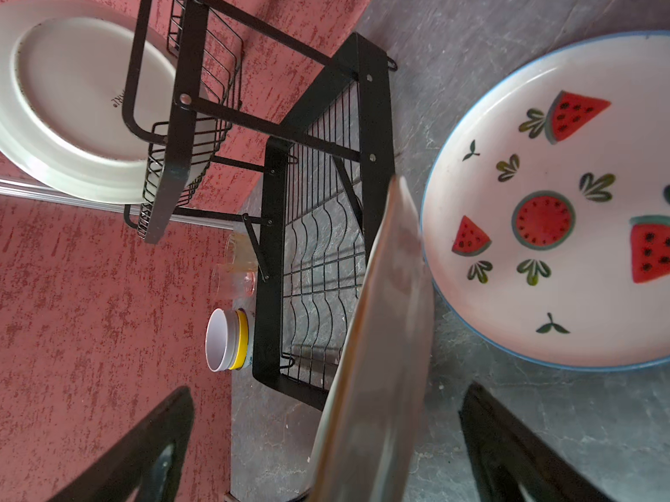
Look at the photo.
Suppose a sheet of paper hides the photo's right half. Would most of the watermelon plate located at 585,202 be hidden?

Yes.

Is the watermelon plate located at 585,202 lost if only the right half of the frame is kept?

No.

